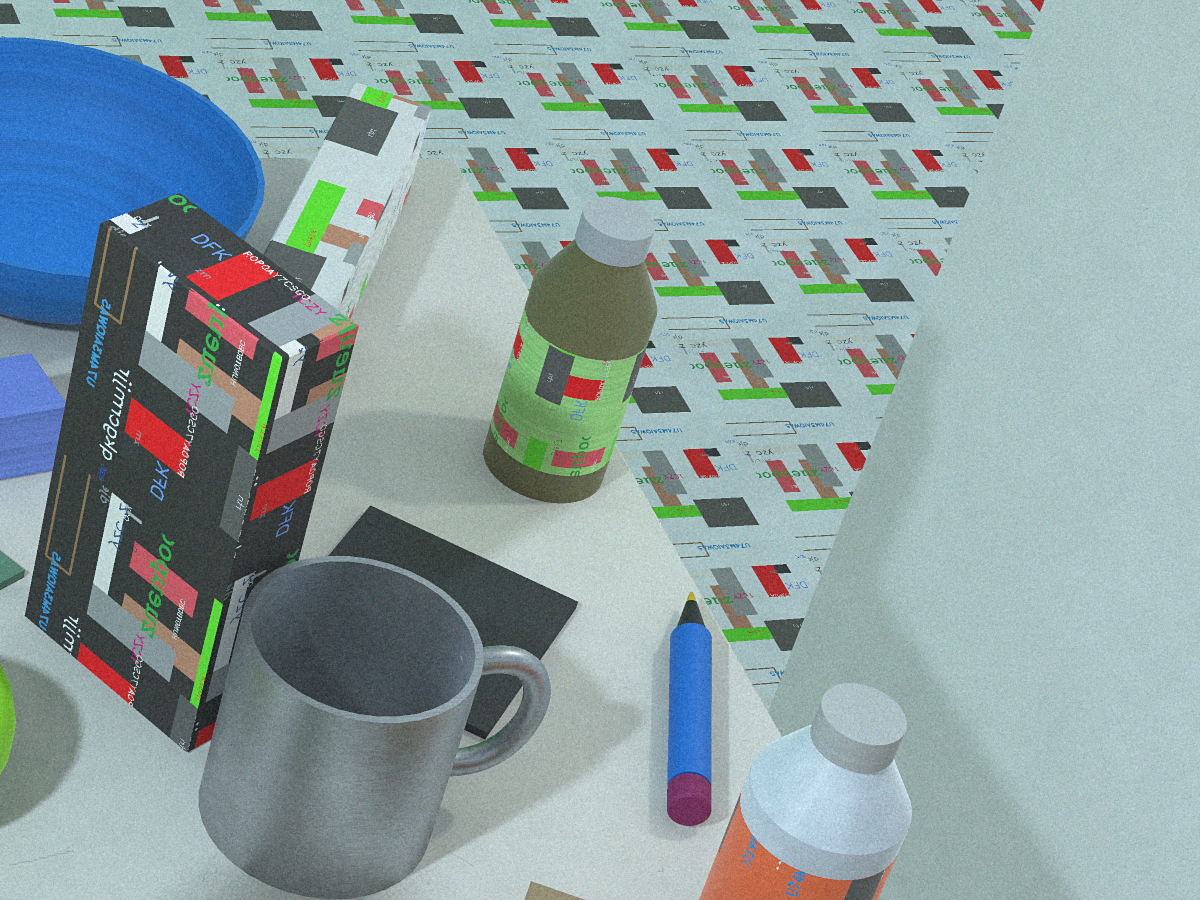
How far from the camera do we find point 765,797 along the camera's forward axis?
106.2 cm

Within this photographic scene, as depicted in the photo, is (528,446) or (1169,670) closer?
(528,446)

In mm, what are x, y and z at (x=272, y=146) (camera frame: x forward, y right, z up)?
(2922, -305, 283)

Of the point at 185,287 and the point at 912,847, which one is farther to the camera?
the point at 912,847

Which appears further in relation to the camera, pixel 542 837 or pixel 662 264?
pixel 662 264

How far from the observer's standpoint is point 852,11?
11.251 ft

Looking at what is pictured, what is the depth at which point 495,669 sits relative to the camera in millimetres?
1105

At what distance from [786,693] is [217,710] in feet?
2.512

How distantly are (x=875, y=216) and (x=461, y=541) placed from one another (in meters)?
1.877

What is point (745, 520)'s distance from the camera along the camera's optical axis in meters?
2.653

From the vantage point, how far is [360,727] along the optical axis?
1.047 m

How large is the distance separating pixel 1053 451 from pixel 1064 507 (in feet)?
0.097

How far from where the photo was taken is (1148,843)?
1533mm

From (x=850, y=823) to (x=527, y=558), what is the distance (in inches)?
10.28

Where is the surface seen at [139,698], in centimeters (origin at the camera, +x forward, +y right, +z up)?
(114.1, -16.8, -9.0)

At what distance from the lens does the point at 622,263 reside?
49.12 inches

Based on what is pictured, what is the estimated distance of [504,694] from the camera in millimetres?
1199
